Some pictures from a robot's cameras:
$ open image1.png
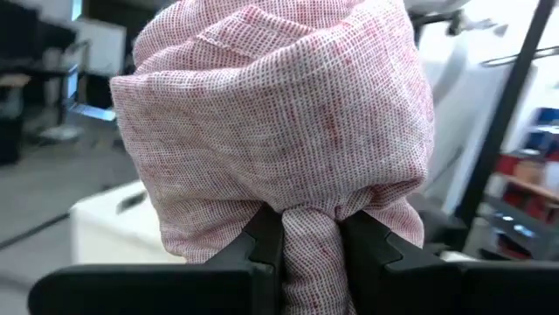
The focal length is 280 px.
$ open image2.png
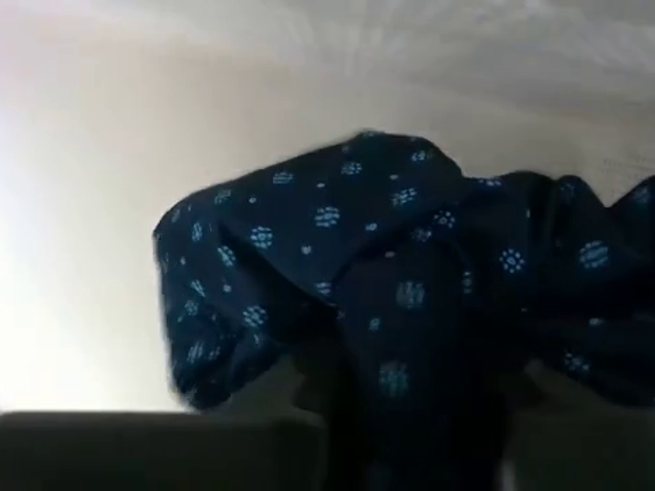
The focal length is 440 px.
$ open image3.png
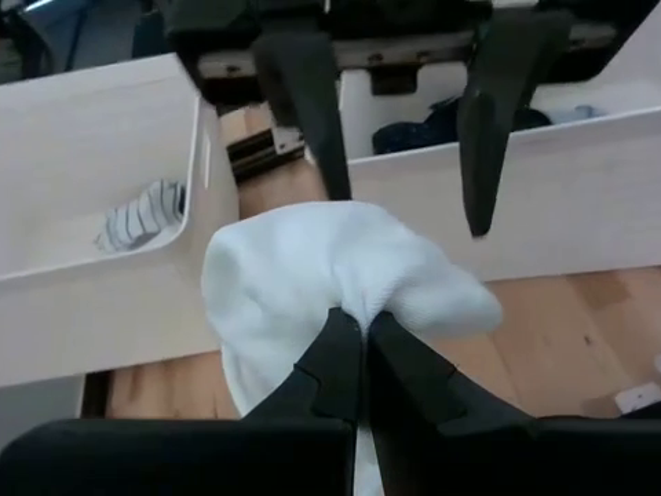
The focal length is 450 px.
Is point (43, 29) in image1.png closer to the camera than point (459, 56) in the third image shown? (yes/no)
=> no
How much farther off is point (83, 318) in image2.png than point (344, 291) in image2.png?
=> 18.3 centimeters
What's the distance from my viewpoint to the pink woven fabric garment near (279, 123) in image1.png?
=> 7.5 centimeters
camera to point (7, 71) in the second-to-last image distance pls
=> 22.3 centimeters
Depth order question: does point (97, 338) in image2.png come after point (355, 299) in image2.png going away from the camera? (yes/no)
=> yes
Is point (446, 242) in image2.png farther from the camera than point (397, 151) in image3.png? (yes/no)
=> no
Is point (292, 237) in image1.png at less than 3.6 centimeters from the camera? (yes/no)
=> no
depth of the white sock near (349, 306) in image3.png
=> 10.3 centimeters
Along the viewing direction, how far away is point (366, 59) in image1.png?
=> 7.5 centimeters
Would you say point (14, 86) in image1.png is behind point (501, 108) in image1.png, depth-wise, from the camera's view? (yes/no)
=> yes
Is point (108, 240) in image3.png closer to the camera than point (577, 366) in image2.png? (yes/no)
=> no
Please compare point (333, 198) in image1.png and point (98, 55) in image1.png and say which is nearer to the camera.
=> point (333, 198) in image1.png
